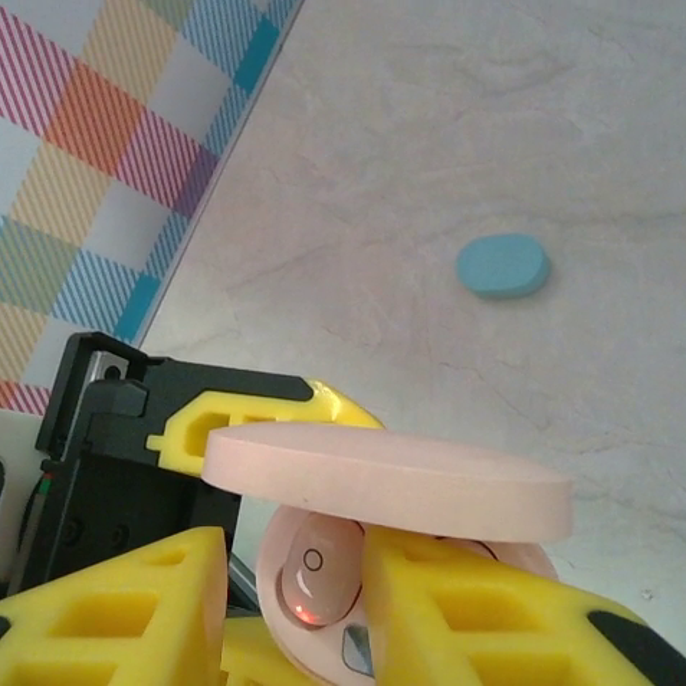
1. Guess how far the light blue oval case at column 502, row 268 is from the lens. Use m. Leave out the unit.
0.380
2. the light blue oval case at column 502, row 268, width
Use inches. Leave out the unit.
1.7
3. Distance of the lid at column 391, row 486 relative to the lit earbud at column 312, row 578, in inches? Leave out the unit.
1.9
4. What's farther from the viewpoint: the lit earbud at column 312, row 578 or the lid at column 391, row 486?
lit earbud
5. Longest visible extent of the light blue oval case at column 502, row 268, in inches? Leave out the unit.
2.4
